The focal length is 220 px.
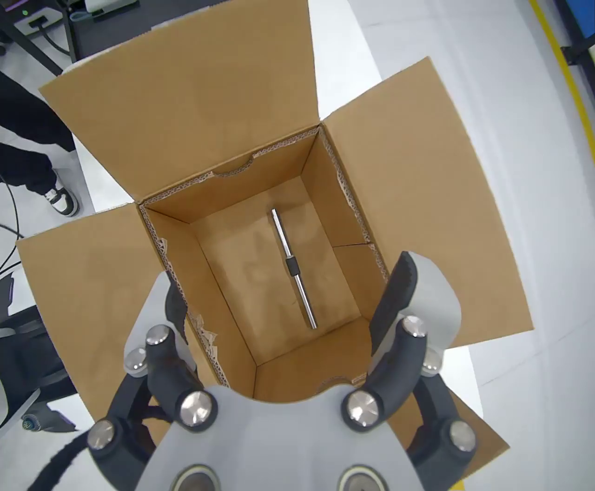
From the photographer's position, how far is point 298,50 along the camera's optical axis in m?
0.194

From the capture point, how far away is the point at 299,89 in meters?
0.221

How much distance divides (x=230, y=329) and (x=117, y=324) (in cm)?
16.3

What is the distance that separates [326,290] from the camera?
0.415m

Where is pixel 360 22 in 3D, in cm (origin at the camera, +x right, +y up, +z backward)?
(37.8, 123.8, -110.6)

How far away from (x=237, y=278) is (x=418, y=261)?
345 millimetres

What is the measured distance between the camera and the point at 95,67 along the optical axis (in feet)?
0.495

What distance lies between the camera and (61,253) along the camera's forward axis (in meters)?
0.217

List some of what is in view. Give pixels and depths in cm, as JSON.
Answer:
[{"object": "open box", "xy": [210, 106], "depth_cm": 20.3}]

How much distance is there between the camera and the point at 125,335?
227mm

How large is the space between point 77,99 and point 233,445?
25.1cm

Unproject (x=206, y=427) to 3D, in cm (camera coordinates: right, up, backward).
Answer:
(-2.1, -4.4, -5.4)

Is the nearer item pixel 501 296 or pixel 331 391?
pixel 331 391

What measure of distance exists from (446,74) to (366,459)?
1743 millimetres

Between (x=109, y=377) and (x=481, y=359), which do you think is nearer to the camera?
(x=109, y=377)

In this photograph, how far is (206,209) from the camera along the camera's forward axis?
357mm

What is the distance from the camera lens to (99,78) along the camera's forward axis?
0.516ft

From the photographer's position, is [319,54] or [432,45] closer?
[319,54]
